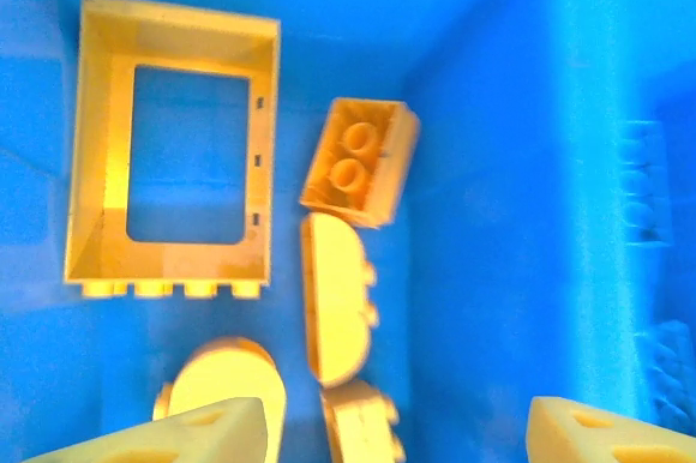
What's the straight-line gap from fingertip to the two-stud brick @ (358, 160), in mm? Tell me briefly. The gap between the jaw tips and the two-stud brick @ (358, 160) is about 120mm.
